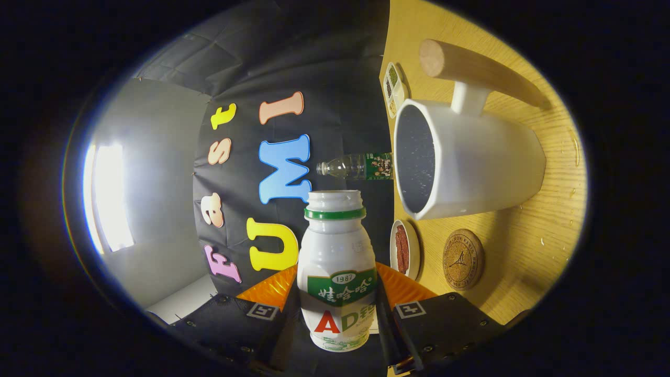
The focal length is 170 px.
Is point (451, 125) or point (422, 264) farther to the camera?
point (422, 264)

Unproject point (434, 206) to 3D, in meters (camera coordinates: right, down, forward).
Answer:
(0.040, 0.005, 0.064)

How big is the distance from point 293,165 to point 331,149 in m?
0.20

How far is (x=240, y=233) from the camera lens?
841 mm

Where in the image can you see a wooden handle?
(481,70)

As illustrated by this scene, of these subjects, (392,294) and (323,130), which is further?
(323,130)

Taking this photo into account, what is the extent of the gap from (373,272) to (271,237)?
2.676 ft

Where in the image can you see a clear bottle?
[356, 166]

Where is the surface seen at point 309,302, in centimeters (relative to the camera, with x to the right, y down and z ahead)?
(-2.1, 8.3, 9.3)

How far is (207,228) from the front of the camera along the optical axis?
904mm

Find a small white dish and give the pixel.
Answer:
(405, 248)

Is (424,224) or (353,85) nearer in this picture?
(424,224)

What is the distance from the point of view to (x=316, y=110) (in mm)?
806

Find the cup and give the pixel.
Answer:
(471, 162)

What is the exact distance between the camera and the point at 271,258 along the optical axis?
2.595 ft

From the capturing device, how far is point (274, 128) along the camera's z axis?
2.774ft

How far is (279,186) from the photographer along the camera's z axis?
81.8 centimetres

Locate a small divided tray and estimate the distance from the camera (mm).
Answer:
[393,89], 372 mm

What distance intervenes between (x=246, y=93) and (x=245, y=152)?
22.09 inches

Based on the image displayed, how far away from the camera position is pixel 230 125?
90.6cm

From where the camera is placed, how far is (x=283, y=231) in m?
0.79

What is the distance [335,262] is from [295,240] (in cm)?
74.5

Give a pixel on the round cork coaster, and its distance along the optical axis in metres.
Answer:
[462,259], 0.141 metres
